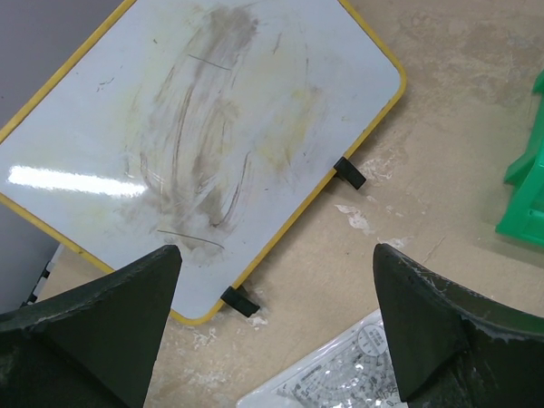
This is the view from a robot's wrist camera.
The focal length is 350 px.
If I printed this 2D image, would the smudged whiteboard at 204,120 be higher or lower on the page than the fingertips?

Higher.

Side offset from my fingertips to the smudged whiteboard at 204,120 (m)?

Left by 0.063 m.

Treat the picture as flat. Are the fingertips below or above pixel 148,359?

Above.

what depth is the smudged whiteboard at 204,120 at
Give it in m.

0.282 m.

